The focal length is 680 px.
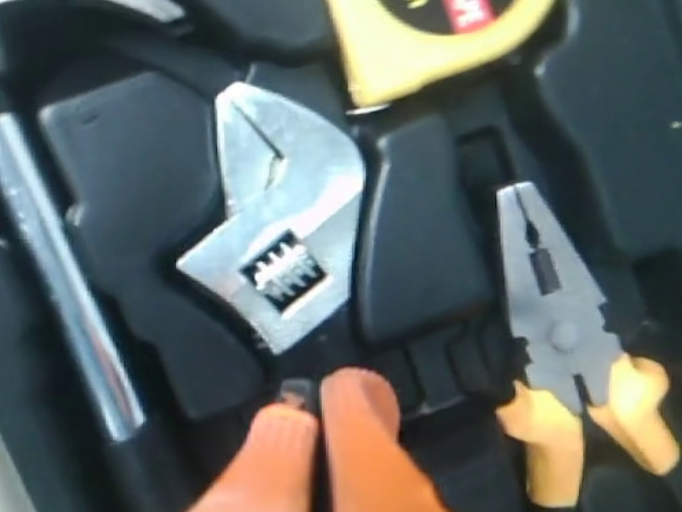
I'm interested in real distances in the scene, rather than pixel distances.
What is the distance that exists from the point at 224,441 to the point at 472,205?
0.293 feet

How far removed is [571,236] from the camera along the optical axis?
191 mm

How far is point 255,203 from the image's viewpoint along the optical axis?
6.37 inches

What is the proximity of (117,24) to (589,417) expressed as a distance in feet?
0.531

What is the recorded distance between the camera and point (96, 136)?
0.153 metres

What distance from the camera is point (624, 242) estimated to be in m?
0.184

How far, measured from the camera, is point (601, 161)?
0.582 feet

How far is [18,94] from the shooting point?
15.0 centimetres

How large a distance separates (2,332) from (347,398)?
89 mm

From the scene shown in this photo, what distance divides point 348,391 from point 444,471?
9.1cm

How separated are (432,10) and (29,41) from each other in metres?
0.090

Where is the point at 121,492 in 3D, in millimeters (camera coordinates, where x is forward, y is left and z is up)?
(166, 54, -58)

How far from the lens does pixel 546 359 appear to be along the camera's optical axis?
19.2 centimetres

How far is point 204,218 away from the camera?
16.1 cm

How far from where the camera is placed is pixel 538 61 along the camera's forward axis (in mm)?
170

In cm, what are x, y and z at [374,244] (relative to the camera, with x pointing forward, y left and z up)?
(16.9, -0.8, 0.3)

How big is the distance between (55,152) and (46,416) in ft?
0.199

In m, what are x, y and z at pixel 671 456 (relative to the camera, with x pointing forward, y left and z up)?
(0.199, -0.095, -0.057)
